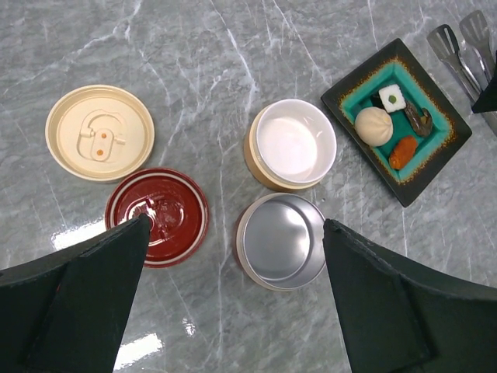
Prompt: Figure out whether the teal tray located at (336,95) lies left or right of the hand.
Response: Right

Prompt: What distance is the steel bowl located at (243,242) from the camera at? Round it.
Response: Roughly 34 cm

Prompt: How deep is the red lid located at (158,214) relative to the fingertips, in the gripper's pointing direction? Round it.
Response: Roughly 13 cm

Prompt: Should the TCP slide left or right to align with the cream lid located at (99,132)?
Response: Left

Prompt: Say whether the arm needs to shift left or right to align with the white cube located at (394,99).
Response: Right

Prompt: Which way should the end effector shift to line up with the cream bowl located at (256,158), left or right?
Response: Right

